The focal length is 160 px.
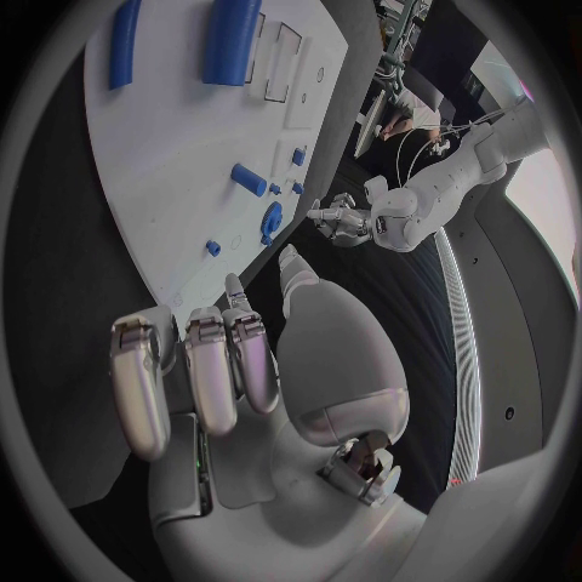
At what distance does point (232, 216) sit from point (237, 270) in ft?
0.43

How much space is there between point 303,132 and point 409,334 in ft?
4.03

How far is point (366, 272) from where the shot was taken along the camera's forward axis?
3.550ft

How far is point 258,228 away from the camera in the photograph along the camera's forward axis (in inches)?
11.97

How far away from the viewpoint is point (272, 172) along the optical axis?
0.24 m

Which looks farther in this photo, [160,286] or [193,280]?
[193,280]

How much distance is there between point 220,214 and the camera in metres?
0.17

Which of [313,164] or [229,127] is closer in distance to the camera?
[229,127]

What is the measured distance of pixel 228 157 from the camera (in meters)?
0.14

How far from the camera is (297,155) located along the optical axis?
0.763ft

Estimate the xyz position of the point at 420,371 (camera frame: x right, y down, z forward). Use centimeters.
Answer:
(93.5, 45.2, 85.6)

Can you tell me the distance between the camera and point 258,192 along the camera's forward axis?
0.15 metres

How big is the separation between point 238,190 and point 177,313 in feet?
0.51

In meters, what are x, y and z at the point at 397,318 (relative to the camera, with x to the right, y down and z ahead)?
(0.786, 0.155, 0.994)

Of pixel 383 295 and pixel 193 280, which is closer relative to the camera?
pixel 193 280

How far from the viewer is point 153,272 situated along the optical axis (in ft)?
0.39

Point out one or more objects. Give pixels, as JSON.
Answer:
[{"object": "cylinder", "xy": [232, 36]}]

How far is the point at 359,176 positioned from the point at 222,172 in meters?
2.60
